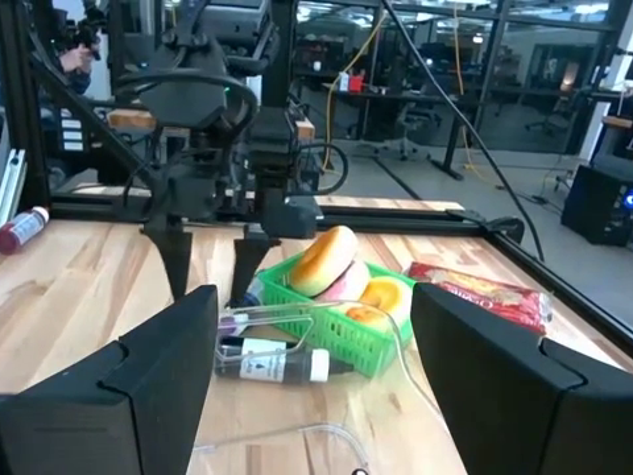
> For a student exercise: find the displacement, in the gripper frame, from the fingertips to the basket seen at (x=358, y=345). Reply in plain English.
Along the gripper's own axes, the basket is offset from the fingertips by 0.055m to the right, 0.172m down and 0.227m forward.
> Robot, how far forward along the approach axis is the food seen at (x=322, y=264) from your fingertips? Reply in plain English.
Depth-wise, along the approach, the food seen at (x=322, y=264) lies in front of the fingers by 0.282m.
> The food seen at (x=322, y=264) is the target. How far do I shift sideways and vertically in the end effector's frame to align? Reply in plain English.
To line the gripper up with the food seen at (x=322, y=264) in its own frame, it should move 0.026m to the right and 0.119m down.
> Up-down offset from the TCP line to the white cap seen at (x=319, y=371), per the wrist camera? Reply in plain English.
Relative to where the jaws point in the wrist view, the white cap seen at (x=319, y=371) is 0.182m down.
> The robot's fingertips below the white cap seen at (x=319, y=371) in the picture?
No.
